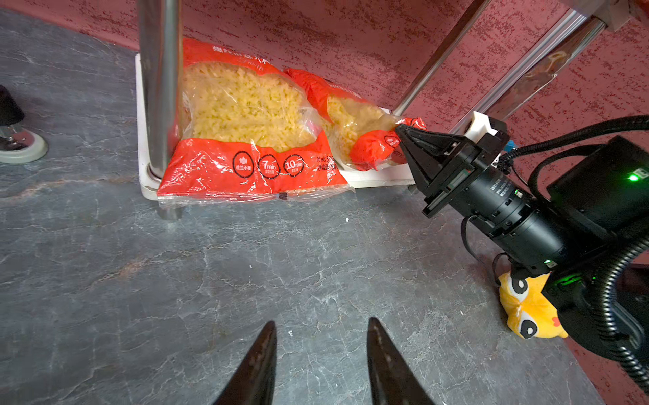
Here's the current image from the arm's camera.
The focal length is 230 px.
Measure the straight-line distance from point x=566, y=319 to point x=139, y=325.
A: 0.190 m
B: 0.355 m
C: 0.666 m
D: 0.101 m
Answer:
B
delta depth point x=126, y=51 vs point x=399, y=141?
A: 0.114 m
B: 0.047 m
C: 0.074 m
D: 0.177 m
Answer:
C
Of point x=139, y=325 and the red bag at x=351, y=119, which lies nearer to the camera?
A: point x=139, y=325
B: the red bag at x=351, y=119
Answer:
A
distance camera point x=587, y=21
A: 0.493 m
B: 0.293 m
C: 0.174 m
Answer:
B
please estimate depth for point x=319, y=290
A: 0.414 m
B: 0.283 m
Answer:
B
